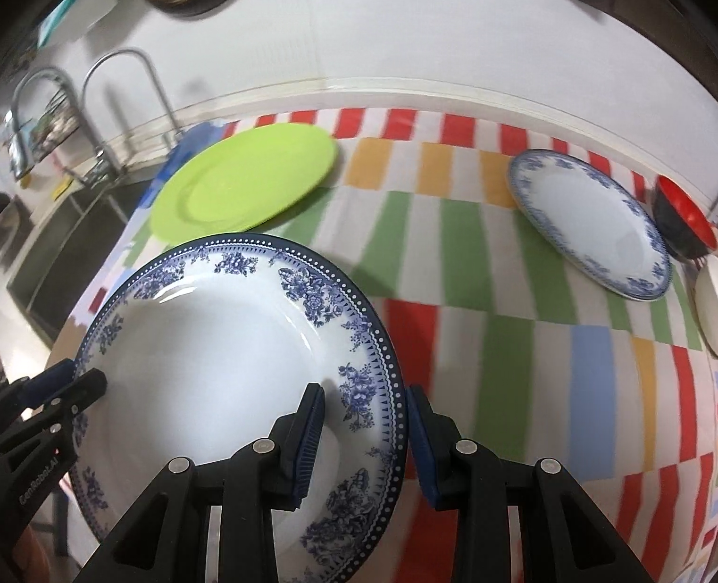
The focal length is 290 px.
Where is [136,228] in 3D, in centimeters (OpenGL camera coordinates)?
(-29.2, 9.0, -29.5)

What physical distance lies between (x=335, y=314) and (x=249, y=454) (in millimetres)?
79

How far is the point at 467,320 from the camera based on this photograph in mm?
180

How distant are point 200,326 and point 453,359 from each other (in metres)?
0.152

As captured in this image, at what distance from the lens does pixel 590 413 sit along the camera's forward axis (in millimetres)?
132

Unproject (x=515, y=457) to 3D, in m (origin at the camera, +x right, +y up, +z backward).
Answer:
(0.090, -0.094, -0.129)

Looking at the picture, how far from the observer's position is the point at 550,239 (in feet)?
0.645

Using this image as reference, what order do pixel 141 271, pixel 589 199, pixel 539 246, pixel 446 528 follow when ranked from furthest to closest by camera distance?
1. pixel 589 199
2. pixel 539 246
3. pixel 141 271
4. pixel 446 528

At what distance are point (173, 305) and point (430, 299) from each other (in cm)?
16.8

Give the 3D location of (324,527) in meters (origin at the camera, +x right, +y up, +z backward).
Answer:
(-0.014, -0.094, -0.088)

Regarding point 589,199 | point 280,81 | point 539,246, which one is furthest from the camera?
point 280,81

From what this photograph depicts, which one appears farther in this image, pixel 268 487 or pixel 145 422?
pixel 145 422

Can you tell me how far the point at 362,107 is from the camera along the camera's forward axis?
13.65 inches

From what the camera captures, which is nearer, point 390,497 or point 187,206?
point 390,497

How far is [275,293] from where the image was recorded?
15.1 centimetres

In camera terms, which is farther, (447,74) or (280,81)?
(280,81)

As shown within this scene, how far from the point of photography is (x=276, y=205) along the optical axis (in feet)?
0.778

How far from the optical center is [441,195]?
0.250 m

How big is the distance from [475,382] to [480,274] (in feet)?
0.265

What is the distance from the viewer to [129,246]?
0.255m

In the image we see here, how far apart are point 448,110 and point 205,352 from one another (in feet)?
1.258

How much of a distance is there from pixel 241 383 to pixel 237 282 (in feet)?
0.188

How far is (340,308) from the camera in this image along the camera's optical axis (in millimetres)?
139
